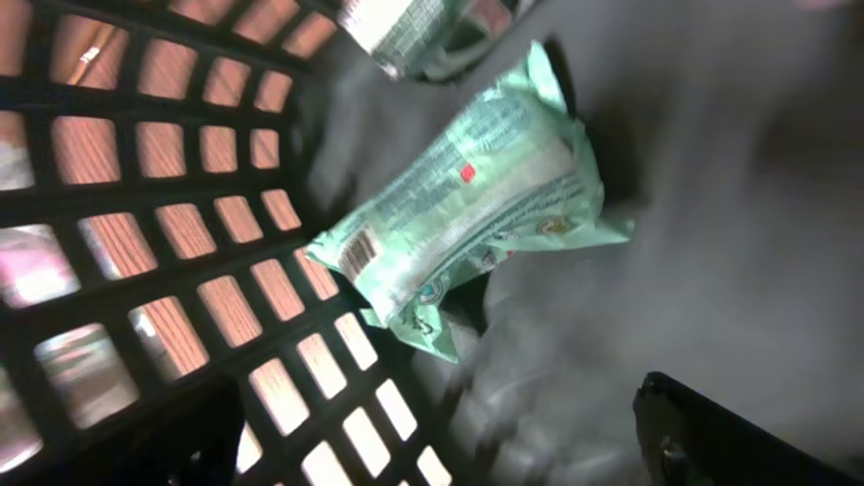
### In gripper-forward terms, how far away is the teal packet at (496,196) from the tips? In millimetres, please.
70 mm

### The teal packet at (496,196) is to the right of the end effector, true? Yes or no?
Yes

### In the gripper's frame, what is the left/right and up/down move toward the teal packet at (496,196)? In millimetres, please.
21 mm right / 21 mm up

